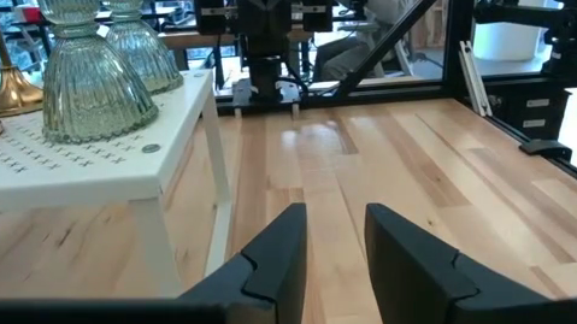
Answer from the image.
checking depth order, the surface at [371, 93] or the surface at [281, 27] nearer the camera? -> surface at [281, 27]
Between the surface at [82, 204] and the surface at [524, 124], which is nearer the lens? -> surface at [82, 204]
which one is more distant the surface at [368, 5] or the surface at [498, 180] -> surface at [368, 5]
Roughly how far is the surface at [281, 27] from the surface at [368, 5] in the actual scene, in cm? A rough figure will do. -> 207
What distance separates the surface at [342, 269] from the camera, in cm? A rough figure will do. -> 36
